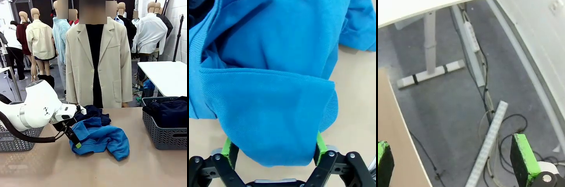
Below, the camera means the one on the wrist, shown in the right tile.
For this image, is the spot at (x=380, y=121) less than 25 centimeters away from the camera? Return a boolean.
false

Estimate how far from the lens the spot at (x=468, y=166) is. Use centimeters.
about 138.4 centimeters

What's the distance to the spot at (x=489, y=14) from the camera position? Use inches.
about 69.2 inches

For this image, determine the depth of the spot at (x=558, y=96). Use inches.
about 59.6 inches

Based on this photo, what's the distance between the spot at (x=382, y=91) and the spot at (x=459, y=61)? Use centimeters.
about 106.5 centimeters

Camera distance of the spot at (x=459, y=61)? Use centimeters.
about 155.6 centimeters

